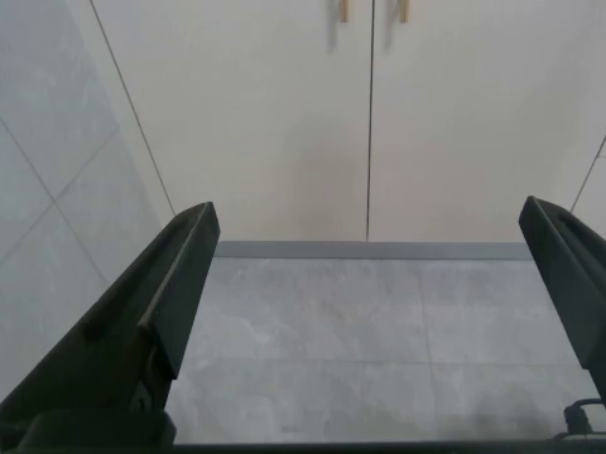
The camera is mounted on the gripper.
Prompt: depth of the point at column 215, row 155
Reply in plain English.
Response: The point at column 215, row 155 lies at roughly 79.6 centimetres from the camera.

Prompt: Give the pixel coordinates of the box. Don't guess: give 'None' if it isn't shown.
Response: None

Prompt: Check whether the distance from the camera to the double cabinet doors at column 316, row 114 is below 200 centimetres. Yes or no? Don't guess: give 'None' if it isn't shown.
Response: Yes

